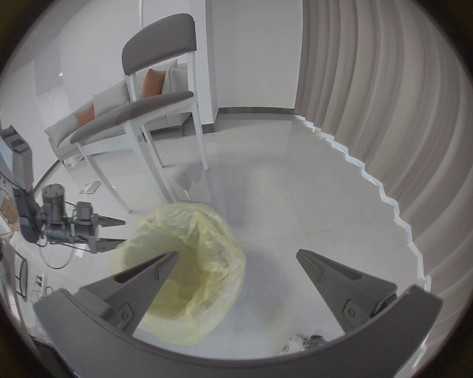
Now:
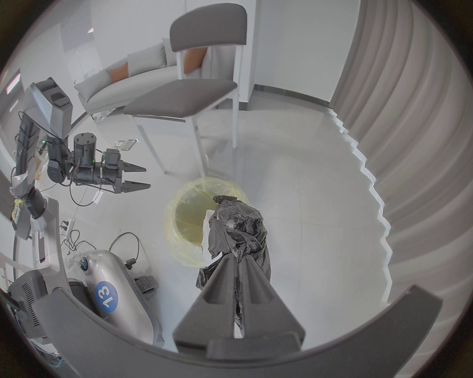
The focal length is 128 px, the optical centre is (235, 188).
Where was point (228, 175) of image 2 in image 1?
[203, 201]
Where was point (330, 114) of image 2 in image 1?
[298, 119]
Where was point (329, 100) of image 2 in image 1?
[293, 106]
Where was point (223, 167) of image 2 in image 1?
[196, 193]
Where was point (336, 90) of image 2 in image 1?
[297, 94]
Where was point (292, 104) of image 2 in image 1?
[259, 119]
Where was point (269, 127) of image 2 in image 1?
[241, 142]
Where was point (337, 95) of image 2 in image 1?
[300, 99]
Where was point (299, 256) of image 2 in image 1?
hidden
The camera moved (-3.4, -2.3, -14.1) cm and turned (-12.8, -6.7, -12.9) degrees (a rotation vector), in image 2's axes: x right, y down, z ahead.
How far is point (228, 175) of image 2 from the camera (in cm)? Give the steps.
Same point in image 1: (203, 201)
Lens distortion: small
With the camera's turn undone = (203, 201) rotated by (12.8, 6.7, 12.9) degrees = (219, 167)
Parallax in x = 219 - 228 = -9 px, too small to triangulate
Depth ≈ 74.2 cm
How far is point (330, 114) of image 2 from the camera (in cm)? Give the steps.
Same point in image 1: (298, 119)
Lens distortion: too large to triangulate
Depth ≈ 136.9 cm
